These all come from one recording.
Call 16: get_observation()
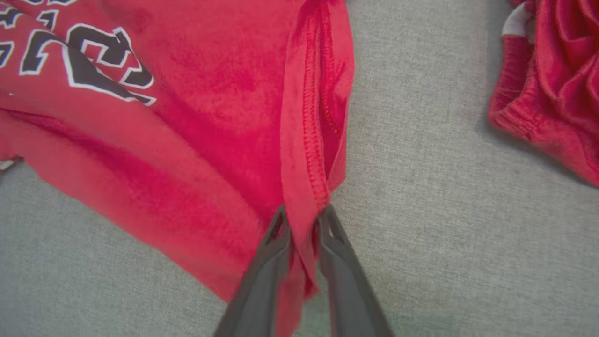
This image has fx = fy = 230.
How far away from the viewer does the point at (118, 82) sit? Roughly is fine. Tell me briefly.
0.14 metres.
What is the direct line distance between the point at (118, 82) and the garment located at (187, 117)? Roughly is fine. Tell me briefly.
Looks like 0.05 metres.
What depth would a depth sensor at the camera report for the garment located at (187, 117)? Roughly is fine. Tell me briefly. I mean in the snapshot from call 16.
About 0.15 metres from the camera.
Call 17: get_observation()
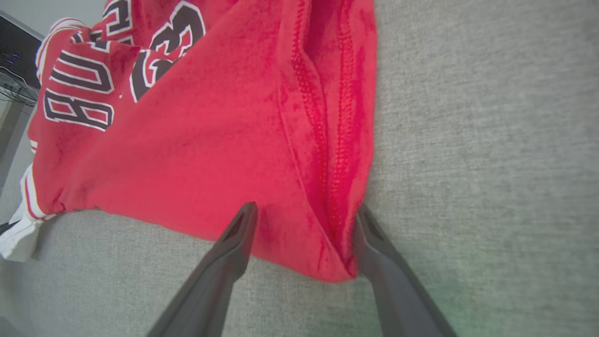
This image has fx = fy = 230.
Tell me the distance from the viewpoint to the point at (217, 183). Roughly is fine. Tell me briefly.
Around 0.12 metres.
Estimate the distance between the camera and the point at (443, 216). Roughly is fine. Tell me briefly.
Somewhere near 0.07 metres.
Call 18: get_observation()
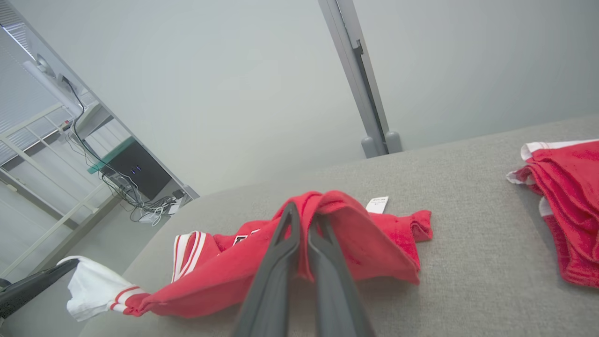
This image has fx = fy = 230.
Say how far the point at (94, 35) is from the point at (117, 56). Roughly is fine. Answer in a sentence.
It comes to 0.09 metres.
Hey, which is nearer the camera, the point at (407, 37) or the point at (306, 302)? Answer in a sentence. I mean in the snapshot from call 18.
The point at (306, 302) is nearer.
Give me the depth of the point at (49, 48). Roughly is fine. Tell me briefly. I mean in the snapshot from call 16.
About 0.12 metres.
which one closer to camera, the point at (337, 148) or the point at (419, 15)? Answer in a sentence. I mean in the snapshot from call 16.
The point at (337, 148) is closer.
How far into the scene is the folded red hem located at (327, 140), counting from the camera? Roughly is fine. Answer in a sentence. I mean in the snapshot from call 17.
That's 0.10 metres.
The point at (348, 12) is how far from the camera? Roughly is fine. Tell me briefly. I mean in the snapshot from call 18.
Estimated at 0.52 metres.
